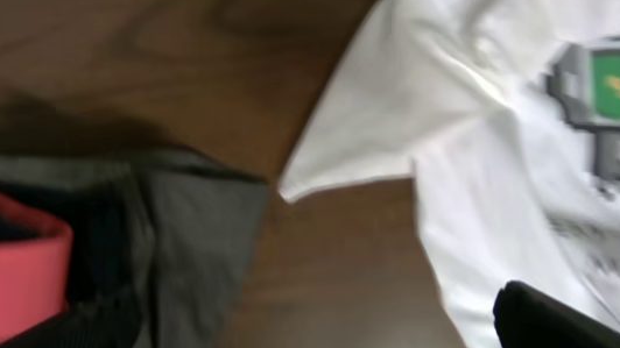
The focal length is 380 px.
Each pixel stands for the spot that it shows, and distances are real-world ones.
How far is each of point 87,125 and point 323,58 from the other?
20.8 centimetres

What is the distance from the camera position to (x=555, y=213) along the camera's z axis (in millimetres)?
286

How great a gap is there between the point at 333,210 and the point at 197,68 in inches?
6.51

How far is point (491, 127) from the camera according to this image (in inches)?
11.60

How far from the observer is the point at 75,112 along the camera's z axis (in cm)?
32.7

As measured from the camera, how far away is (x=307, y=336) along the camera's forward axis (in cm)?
30.0

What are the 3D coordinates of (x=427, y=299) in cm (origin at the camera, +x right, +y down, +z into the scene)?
(9.1, 9.8, 29.3)

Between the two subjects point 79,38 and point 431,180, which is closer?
point 431,180

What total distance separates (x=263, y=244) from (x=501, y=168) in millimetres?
198

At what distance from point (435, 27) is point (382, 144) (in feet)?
0.348

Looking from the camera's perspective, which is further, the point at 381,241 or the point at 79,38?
the point at 79,38

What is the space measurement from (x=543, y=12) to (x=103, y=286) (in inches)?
14.84

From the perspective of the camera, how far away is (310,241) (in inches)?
11.96

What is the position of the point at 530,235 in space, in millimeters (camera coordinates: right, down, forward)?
(170, 48, 286)

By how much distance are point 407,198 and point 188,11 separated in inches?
9.58

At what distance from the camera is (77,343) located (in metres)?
0.073

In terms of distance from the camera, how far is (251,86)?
31.5 cm

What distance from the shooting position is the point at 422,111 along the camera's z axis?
30.1cm

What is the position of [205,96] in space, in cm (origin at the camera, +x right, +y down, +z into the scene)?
(-8.7, -6.5, 31.8)

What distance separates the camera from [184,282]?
28.2cm

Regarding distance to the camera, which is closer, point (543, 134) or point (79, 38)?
point (543, 134)
